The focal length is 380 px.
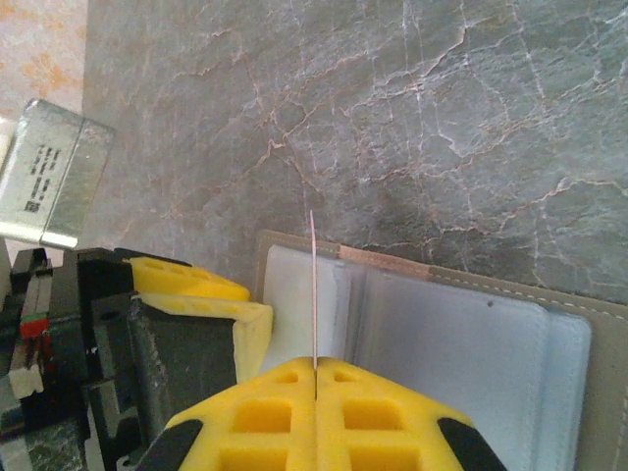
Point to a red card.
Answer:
(314, 294)

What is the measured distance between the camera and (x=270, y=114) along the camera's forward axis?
0.199 m

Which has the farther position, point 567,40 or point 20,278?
point 20,278

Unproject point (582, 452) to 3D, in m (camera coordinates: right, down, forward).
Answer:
(0.069, 0.057, 0.099)

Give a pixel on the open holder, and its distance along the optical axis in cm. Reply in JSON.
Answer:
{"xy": [461, 334], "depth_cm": 12.2}

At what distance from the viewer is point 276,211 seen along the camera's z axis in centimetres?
19.5

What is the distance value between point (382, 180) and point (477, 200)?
38 mm

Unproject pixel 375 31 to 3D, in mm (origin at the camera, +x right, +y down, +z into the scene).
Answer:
(23, -79, 150)

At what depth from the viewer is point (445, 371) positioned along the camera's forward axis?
0.413ft

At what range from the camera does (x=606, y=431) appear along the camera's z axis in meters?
0.095

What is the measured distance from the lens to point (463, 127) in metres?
0.123

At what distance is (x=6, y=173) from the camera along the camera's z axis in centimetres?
10.9

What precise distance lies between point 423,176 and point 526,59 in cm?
4.5

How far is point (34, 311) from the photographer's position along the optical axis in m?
0.125

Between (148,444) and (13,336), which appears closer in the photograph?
(13,336)

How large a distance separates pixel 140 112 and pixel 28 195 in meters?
0.260

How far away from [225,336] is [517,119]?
12.2 centimetres

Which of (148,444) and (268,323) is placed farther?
(268,323)

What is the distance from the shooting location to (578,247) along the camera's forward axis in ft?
0.328
